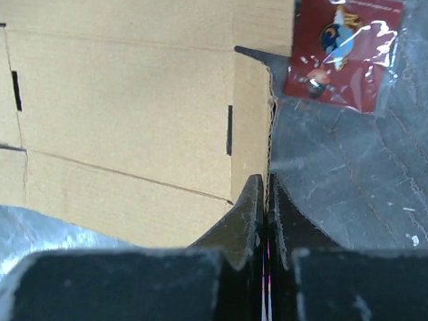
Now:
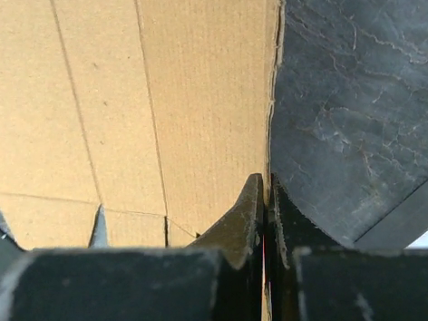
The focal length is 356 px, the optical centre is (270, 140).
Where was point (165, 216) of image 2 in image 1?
hidden
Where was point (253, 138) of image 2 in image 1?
hidden
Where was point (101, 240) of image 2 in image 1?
hidden
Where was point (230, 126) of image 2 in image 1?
hidden
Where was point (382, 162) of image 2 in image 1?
out of view
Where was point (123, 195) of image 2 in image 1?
hidden
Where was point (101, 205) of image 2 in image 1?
hidden
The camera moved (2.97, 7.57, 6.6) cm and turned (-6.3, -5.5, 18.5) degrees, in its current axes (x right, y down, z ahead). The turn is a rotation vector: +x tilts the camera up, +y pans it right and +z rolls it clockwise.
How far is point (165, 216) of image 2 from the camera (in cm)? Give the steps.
Match in image 1: hidden, so can't triangulate
Depth by eye ≈ 24.3 cm
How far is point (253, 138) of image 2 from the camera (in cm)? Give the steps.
Match in image 1: hidden, so can't triangulate
Depth by eye ≈ 20.7 cm
